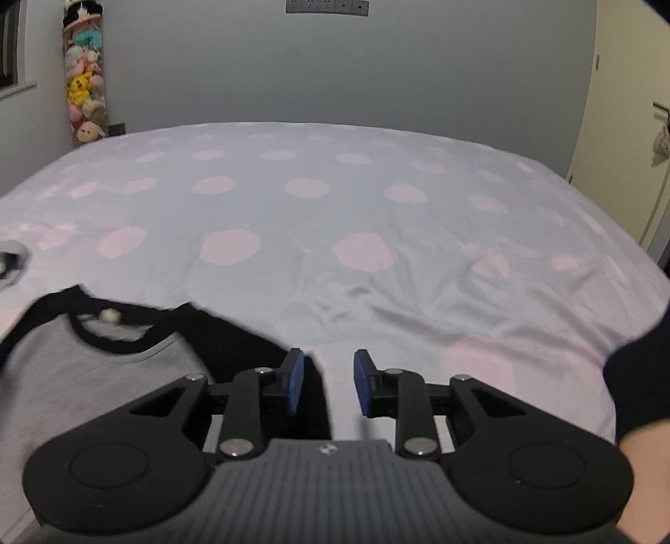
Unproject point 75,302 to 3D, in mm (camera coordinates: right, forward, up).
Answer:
(-247, 233, -20)

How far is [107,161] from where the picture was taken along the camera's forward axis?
0.574 metres

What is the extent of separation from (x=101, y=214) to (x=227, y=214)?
0.213 metres

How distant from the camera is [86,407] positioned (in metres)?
0.166

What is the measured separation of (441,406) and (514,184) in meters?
0.654

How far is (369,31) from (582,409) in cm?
165.8

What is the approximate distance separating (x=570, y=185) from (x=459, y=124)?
0.944 meters

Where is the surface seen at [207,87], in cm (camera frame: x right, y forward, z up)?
(-64.4, 133.6, 102.0)

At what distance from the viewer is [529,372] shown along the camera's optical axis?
0.725 feet

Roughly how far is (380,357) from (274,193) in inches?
11.63

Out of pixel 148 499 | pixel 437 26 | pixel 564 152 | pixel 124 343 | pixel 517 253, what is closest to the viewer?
pixel 148 499

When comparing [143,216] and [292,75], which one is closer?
[143,216]

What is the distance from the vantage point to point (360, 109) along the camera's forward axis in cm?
141.7

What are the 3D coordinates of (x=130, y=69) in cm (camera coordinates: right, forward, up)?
(-113.7, 121.3, 121.1)

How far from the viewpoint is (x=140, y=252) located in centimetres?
31.0

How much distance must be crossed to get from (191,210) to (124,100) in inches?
67.00

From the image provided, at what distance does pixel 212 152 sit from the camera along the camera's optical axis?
0.586 m

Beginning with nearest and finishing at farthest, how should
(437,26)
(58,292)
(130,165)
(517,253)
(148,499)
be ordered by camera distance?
(148,499)
(58,292)
(517,253)
(130,165)
(437,26)

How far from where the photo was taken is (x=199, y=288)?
0.903ft

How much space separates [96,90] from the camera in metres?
1.195

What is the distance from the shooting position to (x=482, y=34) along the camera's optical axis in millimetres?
1109

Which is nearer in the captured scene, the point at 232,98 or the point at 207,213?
the point at 207,213

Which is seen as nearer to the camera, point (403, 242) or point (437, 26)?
point (403, 242)
